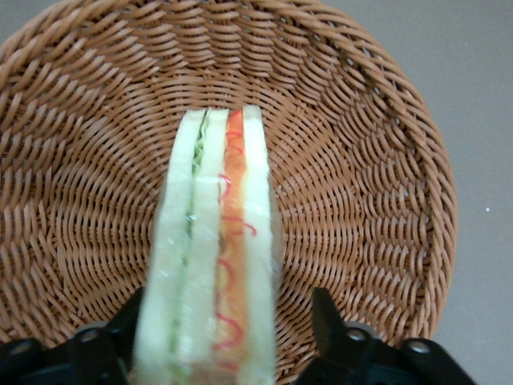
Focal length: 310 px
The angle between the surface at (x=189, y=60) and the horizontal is 58 deg.
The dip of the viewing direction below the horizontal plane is 84 deg.
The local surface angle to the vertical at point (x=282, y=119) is 82 deg.
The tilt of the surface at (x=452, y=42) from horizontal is 0 deg.
